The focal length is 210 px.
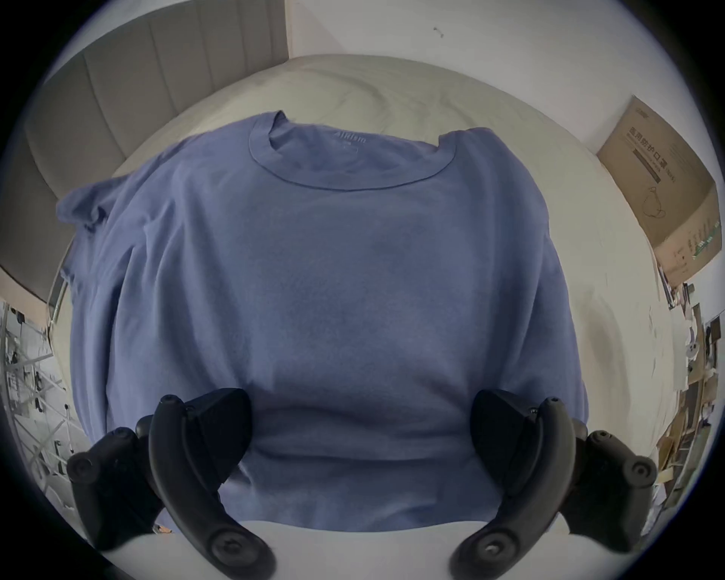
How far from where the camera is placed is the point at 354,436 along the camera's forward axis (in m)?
0.111

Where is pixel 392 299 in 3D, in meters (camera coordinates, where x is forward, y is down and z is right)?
(0.134, 0.005, 0.018)

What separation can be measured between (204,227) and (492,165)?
271 millimetres

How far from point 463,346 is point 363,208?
12.2 cm

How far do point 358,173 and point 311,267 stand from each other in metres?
0.097

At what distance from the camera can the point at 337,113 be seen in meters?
0.186

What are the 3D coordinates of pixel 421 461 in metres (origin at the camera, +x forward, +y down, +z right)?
(0.105, 0.108, 0.037)

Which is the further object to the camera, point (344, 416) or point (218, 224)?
point (218, 224)

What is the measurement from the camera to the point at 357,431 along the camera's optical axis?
113mm

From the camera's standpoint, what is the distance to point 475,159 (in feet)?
0.563

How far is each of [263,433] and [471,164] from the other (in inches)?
11.10

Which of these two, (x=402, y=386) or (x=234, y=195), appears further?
(x=234, y=195)

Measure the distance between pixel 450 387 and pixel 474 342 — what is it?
35 millimetres

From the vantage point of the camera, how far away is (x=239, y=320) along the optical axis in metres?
0.125

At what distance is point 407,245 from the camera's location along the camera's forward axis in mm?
147

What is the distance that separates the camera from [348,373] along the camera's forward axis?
118 millimetres

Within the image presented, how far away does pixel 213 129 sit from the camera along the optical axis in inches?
7.21

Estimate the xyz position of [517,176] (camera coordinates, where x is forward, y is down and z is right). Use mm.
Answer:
(155, -112, 151)

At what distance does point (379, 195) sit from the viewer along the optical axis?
0.159 meters

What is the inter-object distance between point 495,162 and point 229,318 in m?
0.273
